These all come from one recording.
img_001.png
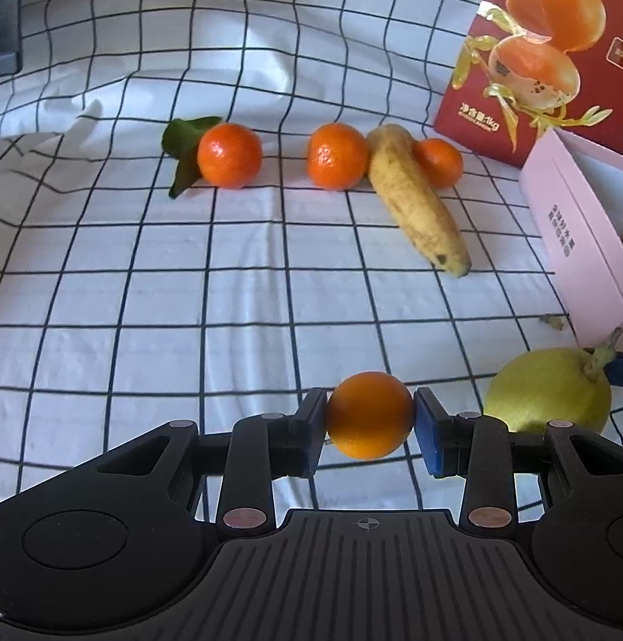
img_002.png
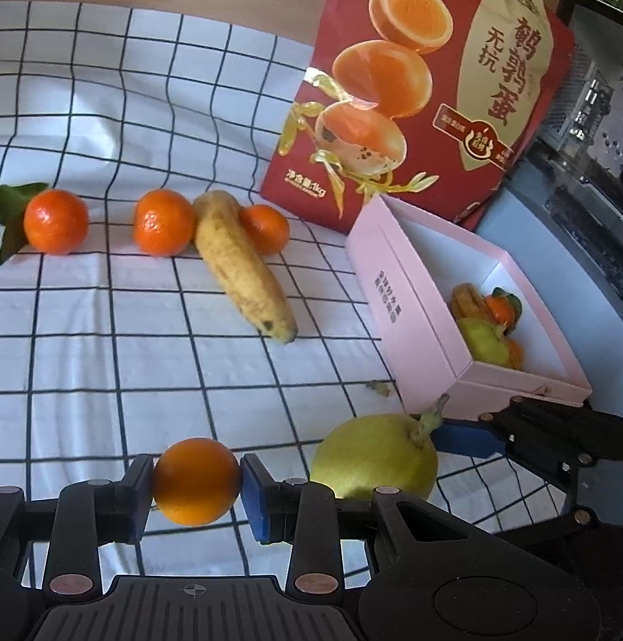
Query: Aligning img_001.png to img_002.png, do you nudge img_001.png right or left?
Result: left
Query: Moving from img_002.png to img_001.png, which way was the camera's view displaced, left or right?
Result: left
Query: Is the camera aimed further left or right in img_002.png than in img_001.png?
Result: right
